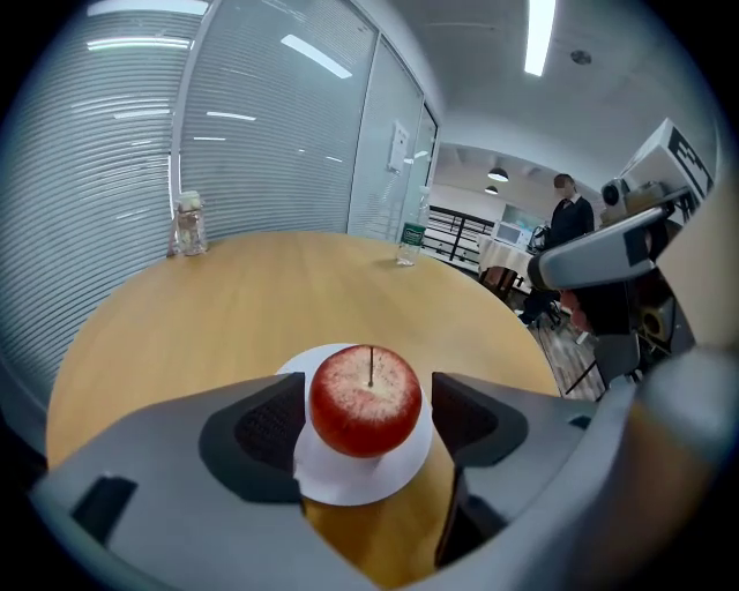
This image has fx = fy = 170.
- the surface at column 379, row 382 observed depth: 82 mm.
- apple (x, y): column 364, row 402
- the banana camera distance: Not in this picture.
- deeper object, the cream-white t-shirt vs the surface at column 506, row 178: Not found.
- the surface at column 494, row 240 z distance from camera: 1813 mm.
